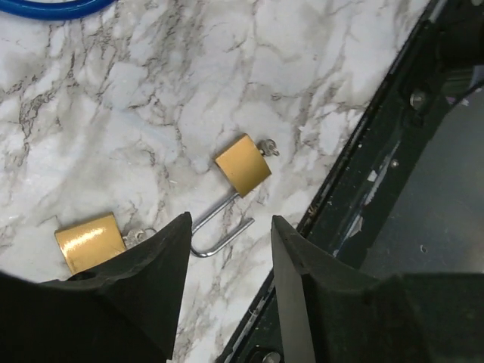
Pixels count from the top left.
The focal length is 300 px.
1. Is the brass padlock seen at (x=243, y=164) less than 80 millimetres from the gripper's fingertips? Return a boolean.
False
